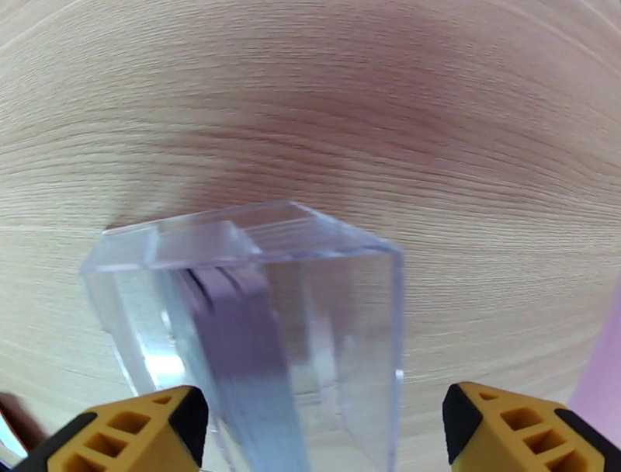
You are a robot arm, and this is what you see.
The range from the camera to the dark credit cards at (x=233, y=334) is 8.3 cm.
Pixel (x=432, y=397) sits 17.7 cm from the camera.
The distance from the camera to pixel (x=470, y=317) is 16.1 cm.
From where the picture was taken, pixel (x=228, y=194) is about 12.9 cm away.
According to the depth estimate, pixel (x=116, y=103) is 11.0 cm from the camera.
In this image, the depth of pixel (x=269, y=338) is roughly 8.6 cm.
